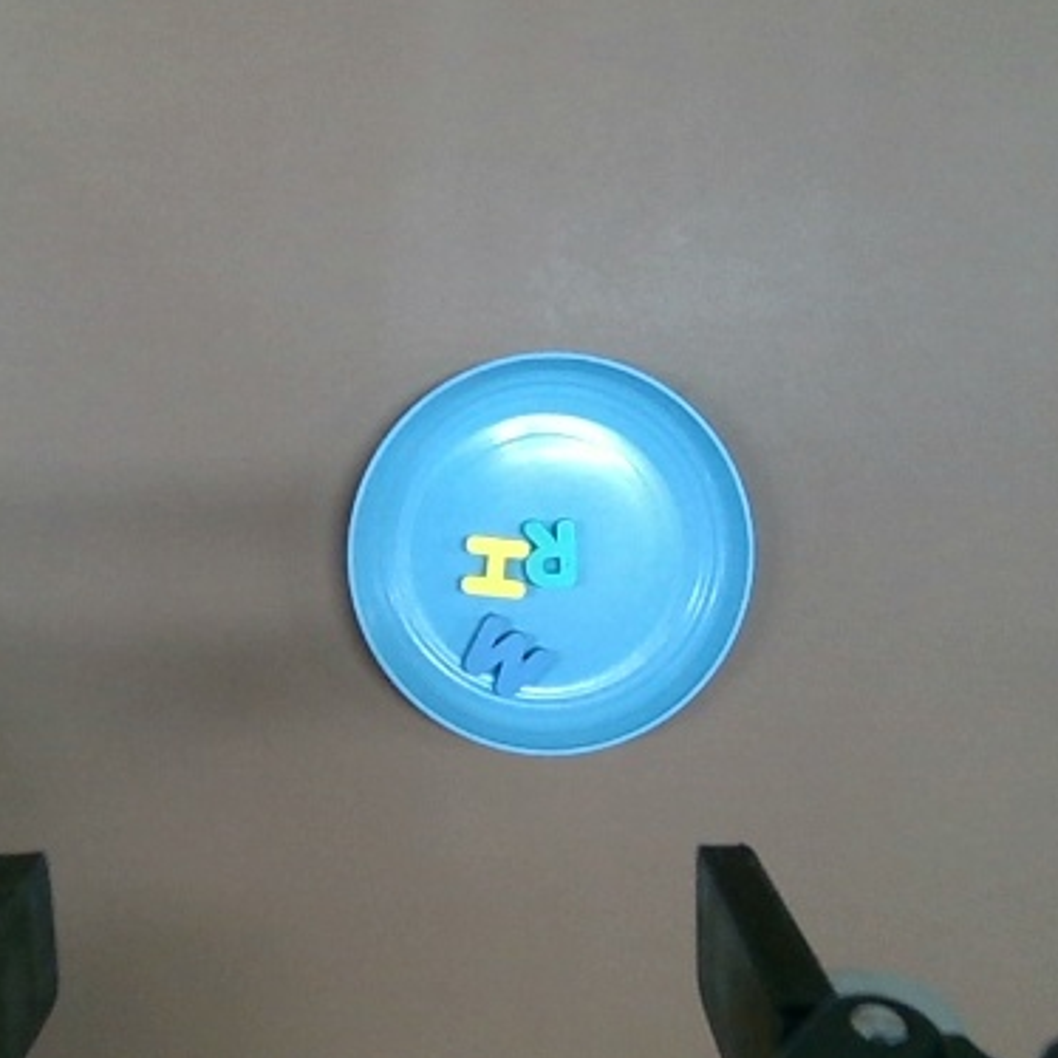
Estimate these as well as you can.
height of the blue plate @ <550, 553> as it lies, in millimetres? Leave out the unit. 18
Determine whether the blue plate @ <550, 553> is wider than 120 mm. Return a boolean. true
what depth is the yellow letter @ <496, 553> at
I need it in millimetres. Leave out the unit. 548
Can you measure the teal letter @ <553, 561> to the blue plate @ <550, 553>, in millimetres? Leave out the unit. 6
